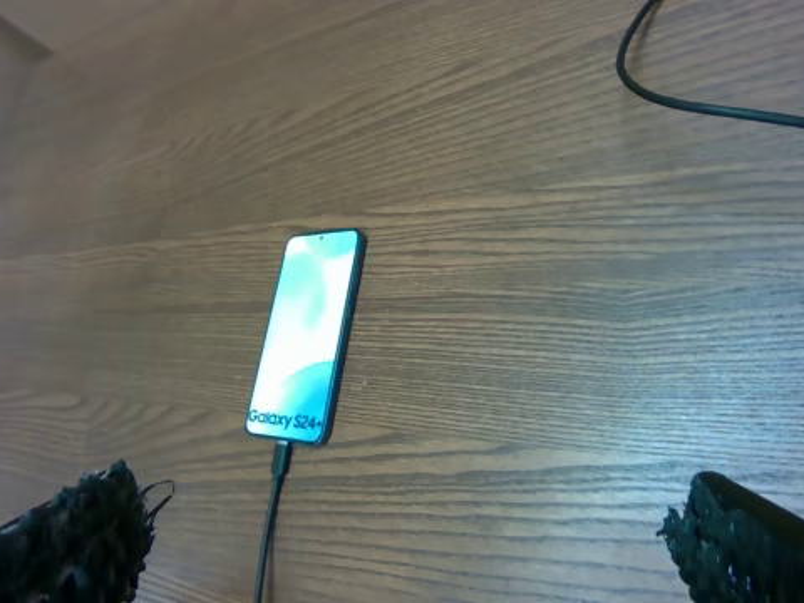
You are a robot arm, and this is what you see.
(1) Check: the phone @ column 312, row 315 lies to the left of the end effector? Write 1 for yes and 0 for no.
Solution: 1
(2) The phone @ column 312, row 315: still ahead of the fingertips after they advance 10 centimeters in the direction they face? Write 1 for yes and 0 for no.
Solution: 1
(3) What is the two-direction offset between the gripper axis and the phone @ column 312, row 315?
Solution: 8.4 centimeters to the left and 10.7 centimeters down
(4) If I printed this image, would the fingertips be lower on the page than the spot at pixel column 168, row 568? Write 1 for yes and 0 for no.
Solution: 0
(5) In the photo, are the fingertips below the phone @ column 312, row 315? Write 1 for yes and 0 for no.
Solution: 1
